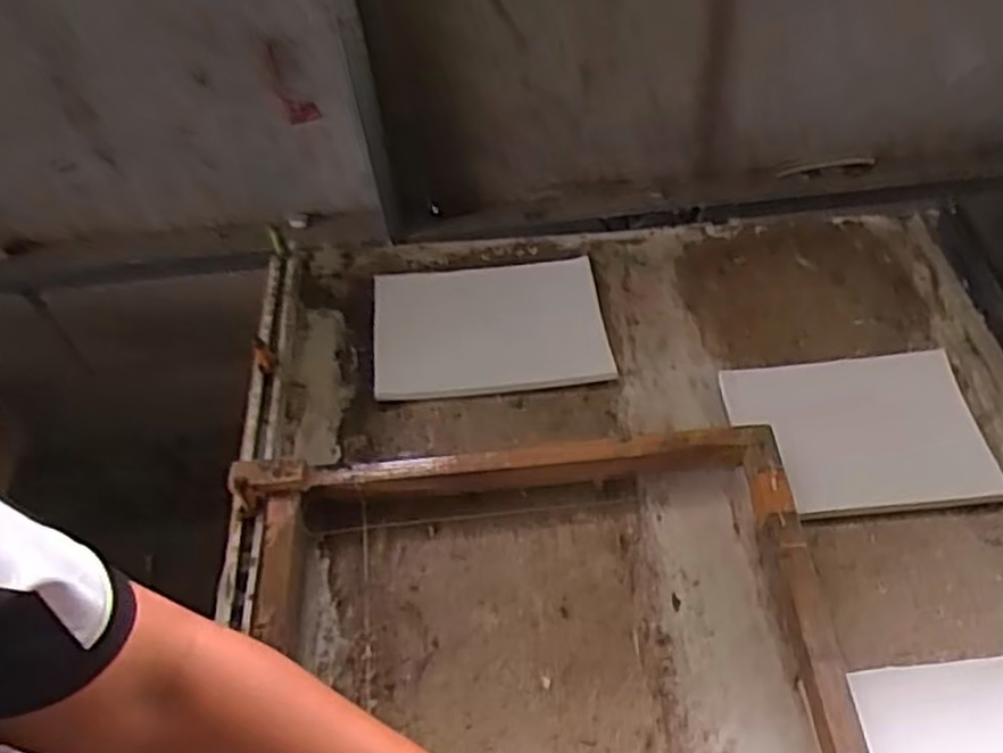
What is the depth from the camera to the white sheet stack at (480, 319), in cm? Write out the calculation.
Edge pixels: (373, 341), (603, 319)
Physical span across the view: about 27.8 cm
Span in pixels = sqrt((603 - 373)^2 + (341 - 319)^2) = 231 px
Focal length: about 820 px
Distance from the camera = focal length * physical span / span in pixels = 820 * 27.8 / 231 = 98.7 cm
